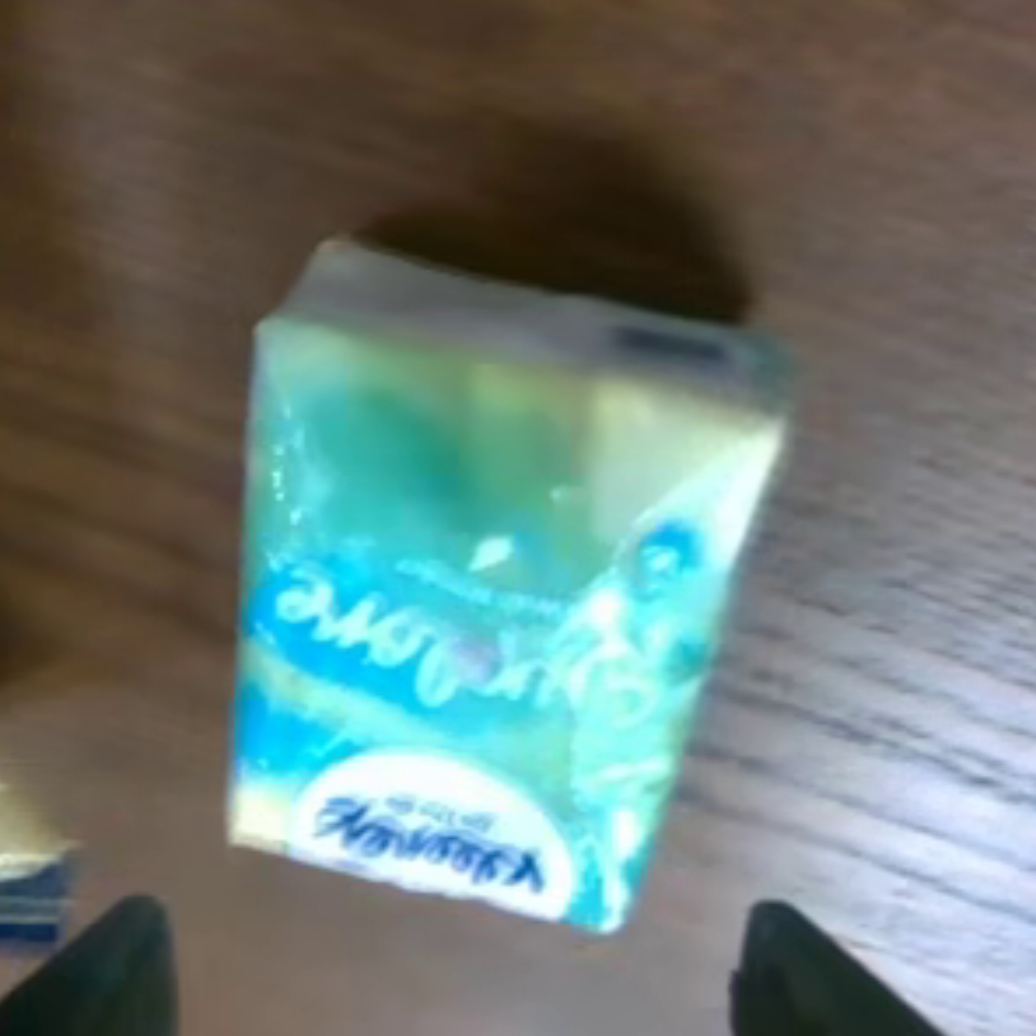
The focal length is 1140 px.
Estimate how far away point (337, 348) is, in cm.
11.0
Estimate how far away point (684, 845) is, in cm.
16.8
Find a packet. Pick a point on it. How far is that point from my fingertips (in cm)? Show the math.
Where the fingertips would meet: at (446, 959), depth ≈ 9.5 cm
Packet: at (516, 439), depth ≈ 11.0 cm
Forward = object depth - fingertip depth = 11.0 - 9.5 = 1.5 cm
Right of the fingertips ≈ 0.7 cm
Down from the fingertips ≈ -4.5 cm
Straight-line distance = sqrt(forward^2 + right^2 + down^2) = sqrt(1.5^2 + 0.7^2 + (-4.5)^2) = 4.8 cm
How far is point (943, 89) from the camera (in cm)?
11.6
